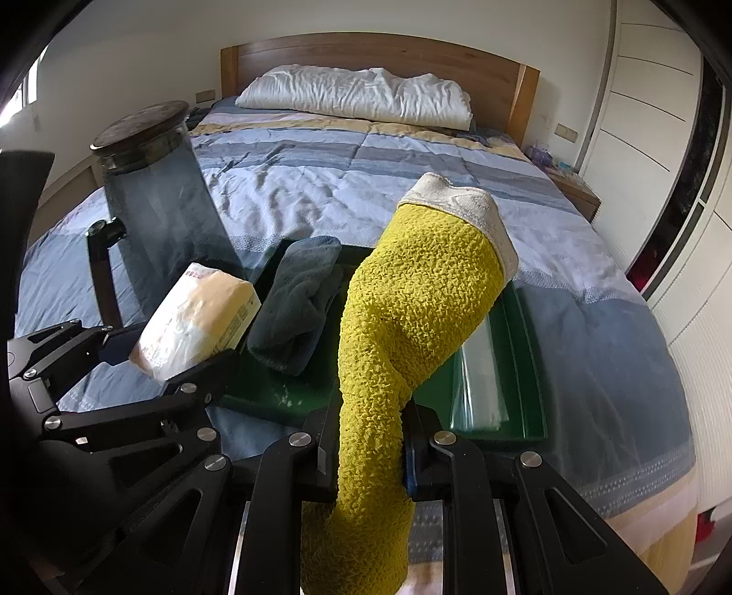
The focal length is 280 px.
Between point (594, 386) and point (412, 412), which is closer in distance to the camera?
point (412, 412)

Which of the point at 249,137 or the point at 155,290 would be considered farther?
the point at 249,137

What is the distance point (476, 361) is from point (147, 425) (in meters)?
0.256

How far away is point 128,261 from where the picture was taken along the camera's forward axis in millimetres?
186

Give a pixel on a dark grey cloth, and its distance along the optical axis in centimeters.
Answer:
[298,301], 22.4 centimeters

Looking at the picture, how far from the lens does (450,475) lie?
2.49 inches

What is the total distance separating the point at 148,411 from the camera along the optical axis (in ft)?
0.248

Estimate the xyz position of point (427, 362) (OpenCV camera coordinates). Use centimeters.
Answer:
(2.2, 1.8, 10.3)

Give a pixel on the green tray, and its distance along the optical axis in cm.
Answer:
(516, 347), 28.9 cm

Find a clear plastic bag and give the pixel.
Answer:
(476, 384)

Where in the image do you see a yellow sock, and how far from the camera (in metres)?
[403,320], 0.103 metres

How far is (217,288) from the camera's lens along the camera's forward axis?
0.140 meters

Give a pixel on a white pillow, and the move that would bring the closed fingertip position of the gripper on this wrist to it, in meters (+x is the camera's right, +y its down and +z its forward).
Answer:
(361, 93), offset (-0.031, -0.944, 0.784)

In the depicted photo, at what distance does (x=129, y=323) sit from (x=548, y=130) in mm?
2052

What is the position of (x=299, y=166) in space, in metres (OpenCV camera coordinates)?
(-0.167, -0.356, 0.609)

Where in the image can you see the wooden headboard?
[366, 52]

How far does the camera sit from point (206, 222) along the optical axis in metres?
0.234

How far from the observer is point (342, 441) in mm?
75

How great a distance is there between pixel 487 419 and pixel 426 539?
118mm

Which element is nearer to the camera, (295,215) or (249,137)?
(295,215)

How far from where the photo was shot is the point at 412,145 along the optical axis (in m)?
0.822

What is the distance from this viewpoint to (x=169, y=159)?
0.156 meters

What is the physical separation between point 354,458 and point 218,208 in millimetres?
529
